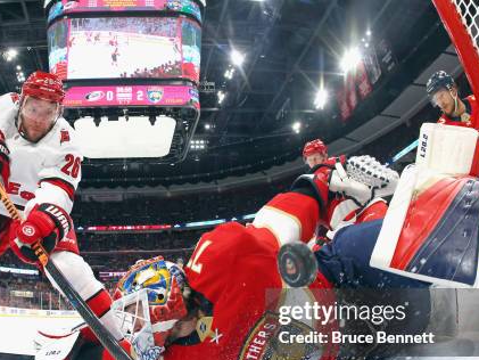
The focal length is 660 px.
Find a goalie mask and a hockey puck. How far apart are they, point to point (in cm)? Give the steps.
Goalie mask: pixel (150, 305), depth ≈ 150.2 cm
Hockey puck: pixel (297, 264), depth ≈ 122.5 cm
Difference in the image plane ≈ 31.3 cm
Depth difference = 150.2 - 122.5 = 27.7 cm
Total distance = √(difference in the image plane² + depth difference²) = √(31.3² + 27.7²) = 41.8 cm
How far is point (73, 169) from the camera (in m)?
2.360
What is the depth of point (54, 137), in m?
2.346
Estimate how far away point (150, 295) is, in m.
1.503
